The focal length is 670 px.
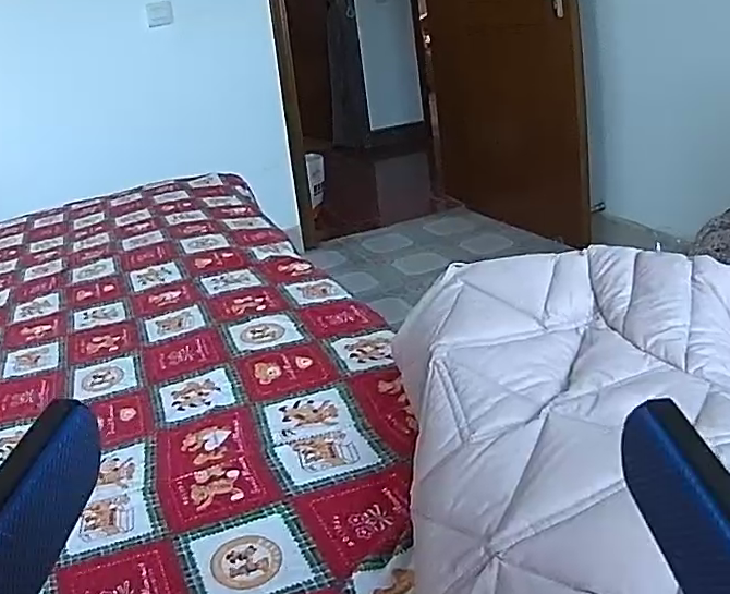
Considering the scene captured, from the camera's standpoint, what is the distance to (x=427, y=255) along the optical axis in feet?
8.803

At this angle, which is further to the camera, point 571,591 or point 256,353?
point 256,353

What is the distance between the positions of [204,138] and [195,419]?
81.09 inches

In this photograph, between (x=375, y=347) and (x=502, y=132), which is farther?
(x=502, y=132)

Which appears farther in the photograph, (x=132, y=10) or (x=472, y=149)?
(x=472, y=149)

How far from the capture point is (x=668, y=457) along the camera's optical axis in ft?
0.326

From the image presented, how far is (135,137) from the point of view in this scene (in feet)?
7.820

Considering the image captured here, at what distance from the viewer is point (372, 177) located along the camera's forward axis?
12.787 ft

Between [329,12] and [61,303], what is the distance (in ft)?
12.310

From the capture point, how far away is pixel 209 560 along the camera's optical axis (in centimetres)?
45.5

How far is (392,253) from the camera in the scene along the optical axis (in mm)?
2758

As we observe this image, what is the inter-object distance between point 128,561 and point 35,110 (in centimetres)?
219.9

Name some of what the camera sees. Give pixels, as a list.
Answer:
- pale pink quilted jacket [613,468]

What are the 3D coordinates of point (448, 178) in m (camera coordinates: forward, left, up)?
(3.327, -0.420, 0.592)

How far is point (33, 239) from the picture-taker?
1298mm

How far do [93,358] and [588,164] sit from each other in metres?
2.009

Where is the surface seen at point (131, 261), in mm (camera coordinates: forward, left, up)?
(1069, 387, 54)

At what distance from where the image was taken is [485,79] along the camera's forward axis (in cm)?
271.7
